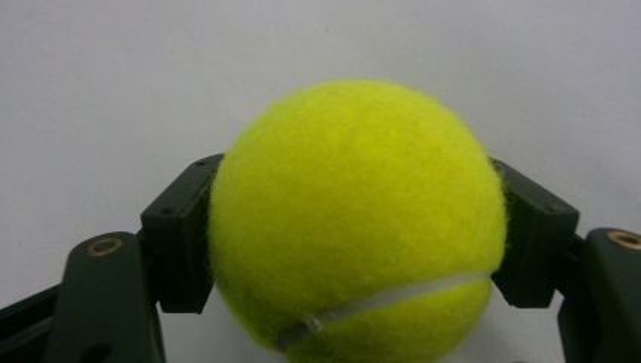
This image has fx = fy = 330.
<question>Depth estimate for the point at x=585, y=34, please. Give it in inches. Tell me briefly.</question>
<answer>Estimated at 5 inches.</answer>
<question>How far from the camera would you say the point at x=301, y=238 is? Give it in inches. Tell me briefly.</question>
<answer>About 2 inches.</answer>
<question>The point at x=188, y=26 or the point at x=597, y=141, which one's closer? Tell me briefly.</question>
<answer>It's the point at x=597, y=141.</answer>
<question>how far away is the point at x=301, y=238 from the point at x=473, y=21
Give it in inches. Tell me briefly.</question>
<answer>Best guess: 5 inches.</answer>
<question>distance from camera to the point at x=473, y=21? Give it in inches. Tell me briefly.</question>
<answer>Estimated at 5 inches.</answer>
